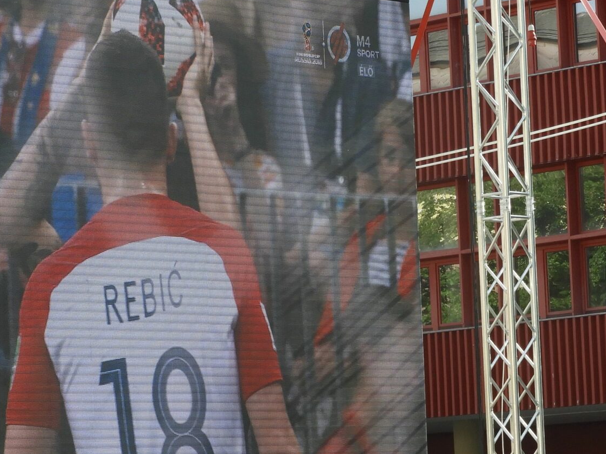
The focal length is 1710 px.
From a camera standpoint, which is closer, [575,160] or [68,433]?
[68,433]

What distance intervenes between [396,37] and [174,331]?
10.5 ft

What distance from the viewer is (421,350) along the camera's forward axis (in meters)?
13.2

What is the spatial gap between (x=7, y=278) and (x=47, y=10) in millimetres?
1944

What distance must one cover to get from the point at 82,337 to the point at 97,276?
0.45m

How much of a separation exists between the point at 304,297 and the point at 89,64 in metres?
2.37

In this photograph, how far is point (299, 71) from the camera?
43.7 feet

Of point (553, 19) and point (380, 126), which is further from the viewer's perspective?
point (553, 19)

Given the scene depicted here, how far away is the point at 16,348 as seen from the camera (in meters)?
11.8

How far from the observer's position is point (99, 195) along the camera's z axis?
12.2 metres

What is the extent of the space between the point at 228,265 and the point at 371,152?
5.30 feet

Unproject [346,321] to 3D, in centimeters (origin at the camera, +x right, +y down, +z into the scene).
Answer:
(34, 73, 1326)

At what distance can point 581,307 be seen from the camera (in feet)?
81.6

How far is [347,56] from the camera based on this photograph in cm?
1360

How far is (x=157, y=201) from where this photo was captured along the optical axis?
12.5m

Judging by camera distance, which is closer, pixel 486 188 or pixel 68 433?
pixel 68 433

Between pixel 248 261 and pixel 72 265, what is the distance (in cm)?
144

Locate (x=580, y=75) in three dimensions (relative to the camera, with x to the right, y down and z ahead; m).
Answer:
(4.05, -2.22, 24.89)

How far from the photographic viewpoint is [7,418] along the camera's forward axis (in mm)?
11676

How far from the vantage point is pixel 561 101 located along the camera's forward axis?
989 inches

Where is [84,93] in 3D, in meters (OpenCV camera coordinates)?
(-1.54, -0.94, 12.32)
